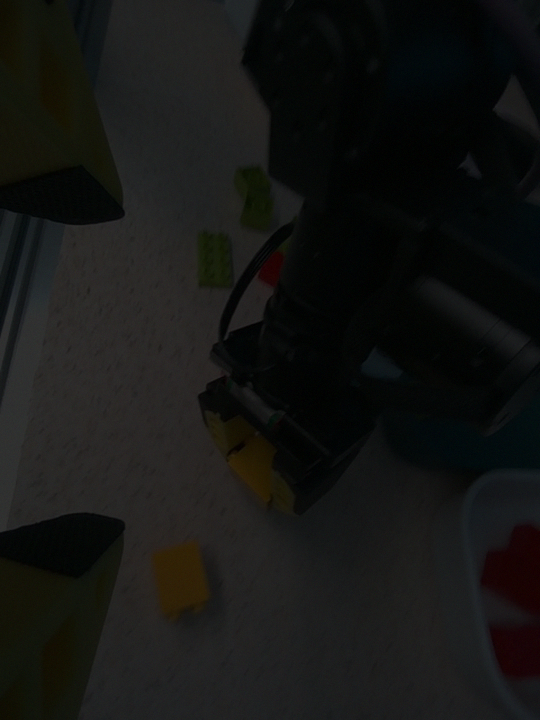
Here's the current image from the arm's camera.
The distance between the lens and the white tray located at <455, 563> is 0.31 m.
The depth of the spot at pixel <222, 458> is 0.36 m.
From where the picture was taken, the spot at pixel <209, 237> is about 0.44 m away.
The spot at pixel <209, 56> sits 0.60 m from the camera.
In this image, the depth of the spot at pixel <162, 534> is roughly 0.32 m.
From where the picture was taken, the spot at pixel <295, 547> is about 0.34 m away.
